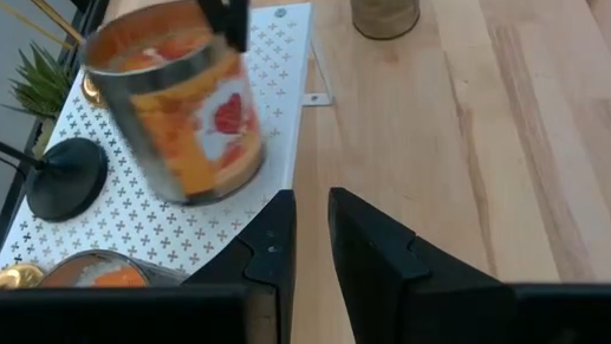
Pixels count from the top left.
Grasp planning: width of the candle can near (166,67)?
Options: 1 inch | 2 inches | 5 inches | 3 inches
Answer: 3 inches
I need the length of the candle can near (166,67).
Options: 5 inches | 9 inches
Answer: 5 inches
